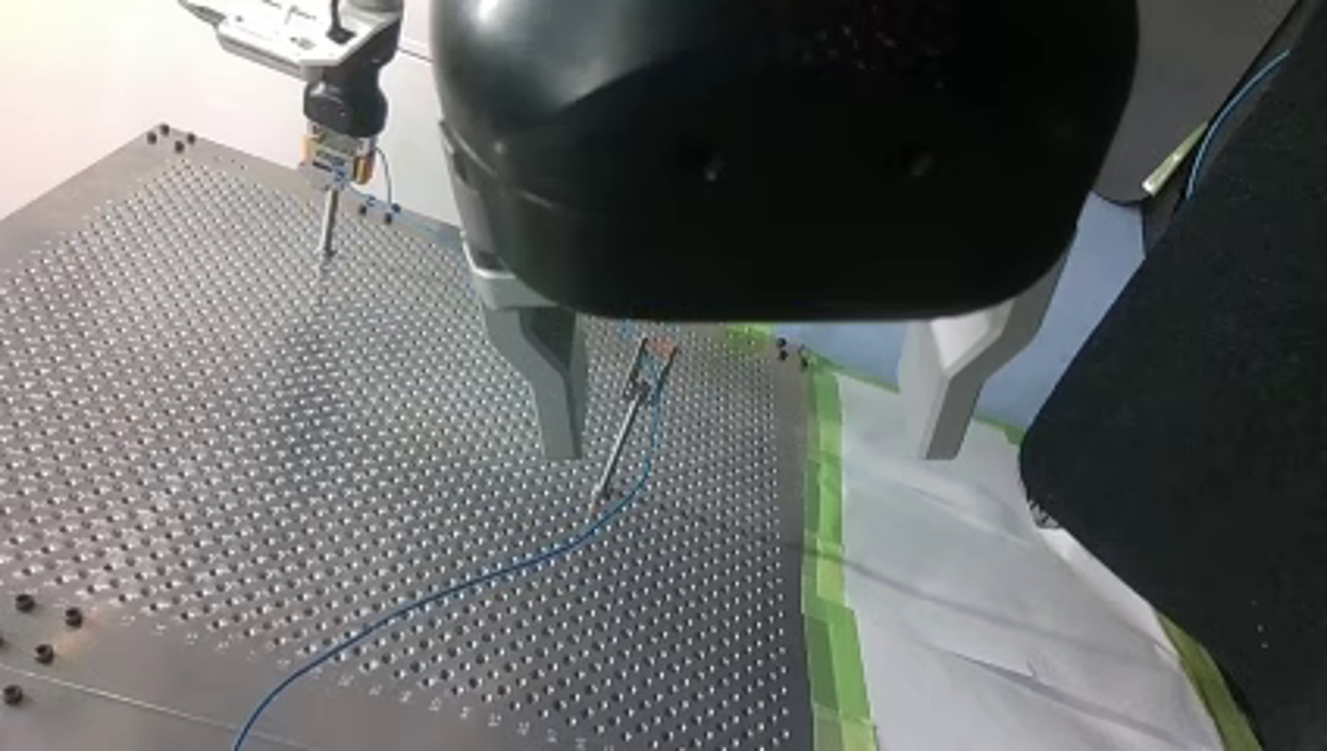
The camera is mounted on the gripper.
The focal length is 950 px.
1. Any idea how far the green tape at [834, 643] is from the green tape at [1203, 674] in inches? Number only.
17.2
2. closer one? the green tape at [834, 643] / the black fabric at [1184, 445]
green tape
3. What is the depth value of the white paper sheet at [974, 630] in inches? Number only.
35.3
